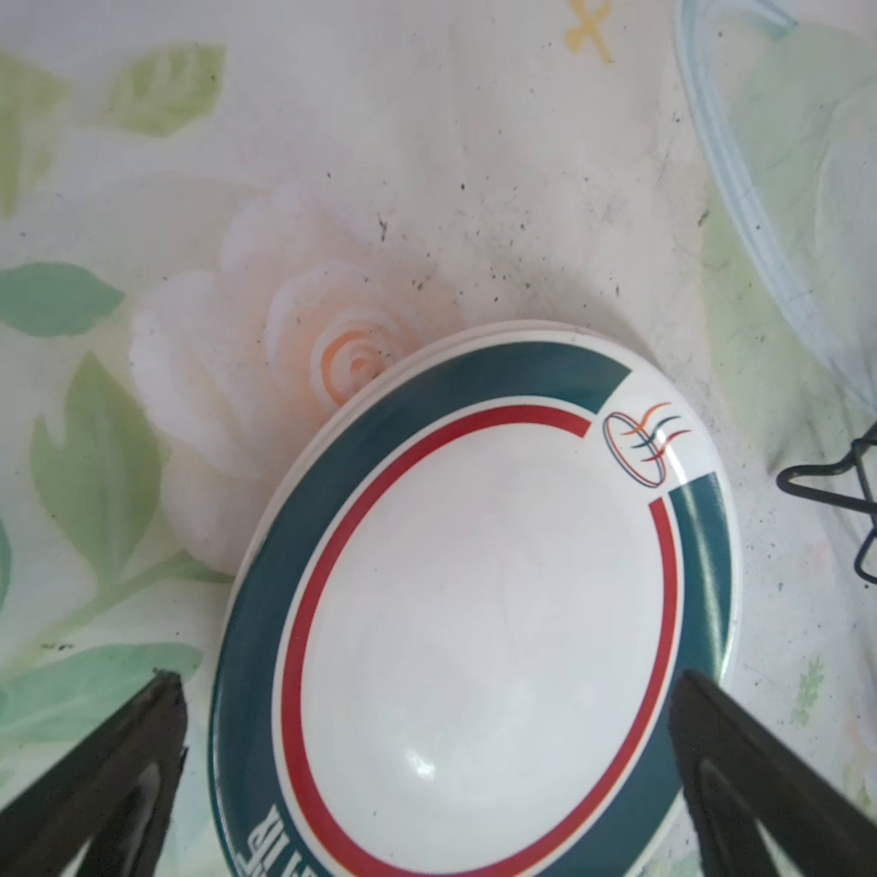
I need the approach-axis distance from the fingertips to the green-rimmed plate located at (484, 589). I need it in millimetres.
approximately 60mm
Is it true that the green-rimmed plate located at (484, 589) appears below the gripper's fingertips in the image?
no
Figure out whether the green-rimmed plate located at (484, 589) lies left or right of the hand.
right
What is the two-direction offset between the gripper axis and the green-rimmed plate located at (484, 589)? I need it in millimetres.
19mm right, 31mm down
